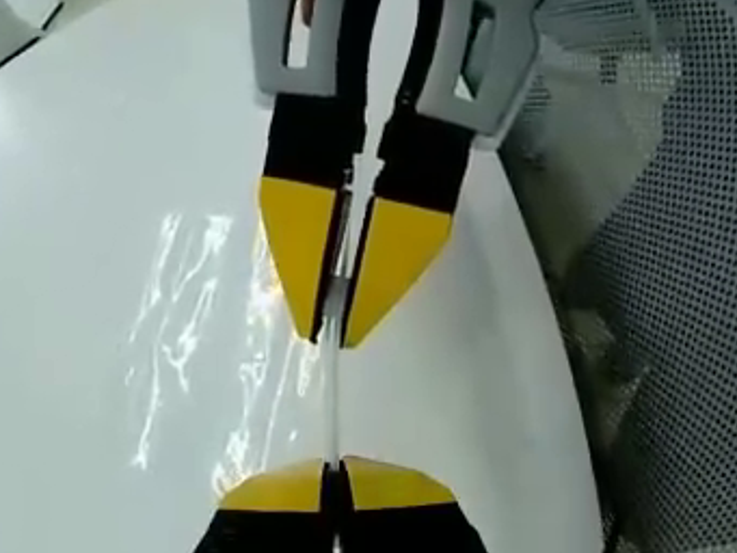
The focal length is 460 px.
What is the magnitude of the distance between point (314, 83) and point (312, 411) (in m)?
0.167

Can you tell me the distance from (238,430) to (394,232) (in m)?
0.163

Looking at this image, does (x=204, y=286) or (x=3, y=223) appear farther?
(x=3, y=223)

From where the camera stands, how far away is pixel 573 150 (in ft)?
0.759

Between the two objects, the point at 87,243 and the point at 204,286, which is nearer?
the point at 204,286

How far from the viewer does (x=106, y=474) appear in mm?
229

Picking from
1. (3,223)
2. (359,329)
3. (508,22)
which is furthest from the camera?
(3,223)

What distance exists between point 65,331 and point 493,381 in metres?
0.293

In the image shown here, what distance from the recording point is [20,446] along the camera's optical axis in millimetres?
248

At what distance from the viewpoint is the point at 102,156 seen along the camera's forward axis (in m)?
0.371

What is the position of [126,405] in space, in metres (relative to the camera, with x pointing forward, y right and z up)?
(0.248, -0.148, -0.083)

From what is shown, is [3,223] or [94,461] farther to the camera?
[3,223]

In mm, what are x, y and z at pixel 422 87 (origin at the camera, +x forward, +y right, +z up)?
(107, 14, 47)

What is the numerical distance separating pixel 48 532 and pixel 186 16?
564 millimetres

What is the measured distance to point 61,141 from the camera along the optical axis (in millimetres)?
411

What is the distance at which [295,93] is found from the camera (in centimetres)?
11.1

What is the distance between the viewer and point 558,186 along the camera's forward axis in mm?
245

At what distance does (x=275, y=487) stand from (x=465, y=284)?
0.171 meters

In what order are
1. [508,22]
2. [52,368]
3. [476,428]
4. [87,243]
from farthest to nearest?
[87,243]
[52,368]
[476,428]
[508,22]

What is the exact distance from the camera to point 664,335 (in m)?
0.174

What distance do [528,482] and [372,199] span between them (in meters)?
0.155

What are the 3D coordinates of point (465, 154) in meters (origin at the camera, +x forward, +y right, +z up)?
(0.113, 0.025, 0.031)

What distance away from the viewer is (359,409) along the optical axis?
0.222 m
